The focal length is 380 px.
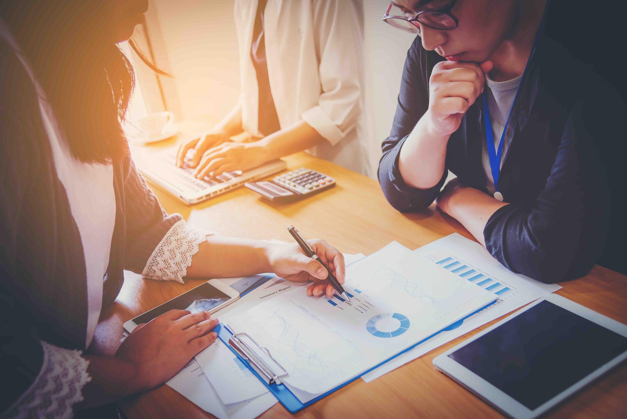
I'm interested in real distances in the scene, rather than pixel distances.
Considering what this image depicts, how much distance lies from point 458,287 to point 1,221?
2.18 ft

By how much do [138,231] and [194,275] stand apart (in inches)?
6.0

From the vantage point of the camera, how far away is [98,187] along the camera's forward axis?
1.90 ft

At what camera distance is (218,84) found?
207cm

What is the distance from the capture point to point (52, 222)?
0.48m

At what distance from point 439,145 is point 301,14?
34.6 inches

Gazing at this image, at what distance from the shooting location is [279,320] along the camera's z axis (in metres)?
0.62

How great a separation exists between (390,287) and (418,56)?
0.60m

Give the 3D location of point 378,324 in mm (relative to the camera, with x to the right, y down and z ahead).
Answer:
(103, 181, 594)

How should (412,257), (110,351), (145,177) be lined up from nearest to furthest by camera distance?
1. (110,351)
2. (412,257)
3. (145,177)

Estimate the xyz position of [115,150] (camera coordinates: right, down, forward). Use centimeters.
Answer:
(-34, -10, 65)

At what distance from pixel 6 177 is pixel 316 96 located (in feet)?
3.89

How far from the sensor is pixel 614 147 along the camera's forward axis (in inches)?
23.8

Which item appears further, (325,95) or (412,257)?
(325,95)

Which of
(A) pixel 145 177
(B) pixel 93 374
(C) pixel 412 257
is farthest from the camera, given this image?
(A) pixel 145 177

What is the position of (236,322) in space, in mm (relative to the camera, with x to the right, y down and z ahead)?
(-128, 187, 624)

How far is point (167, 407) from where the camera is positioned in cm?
50

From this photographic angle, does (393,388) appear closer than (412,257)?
Yes

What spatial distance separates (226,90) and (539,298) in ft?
6.18

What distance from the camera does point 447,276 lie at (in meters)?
0.69

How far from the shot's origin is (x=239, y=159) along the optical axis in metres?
1.22

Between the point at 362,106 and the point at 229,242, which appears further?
the point at 362,106

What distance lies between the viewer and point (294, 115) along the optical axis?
5.09ft
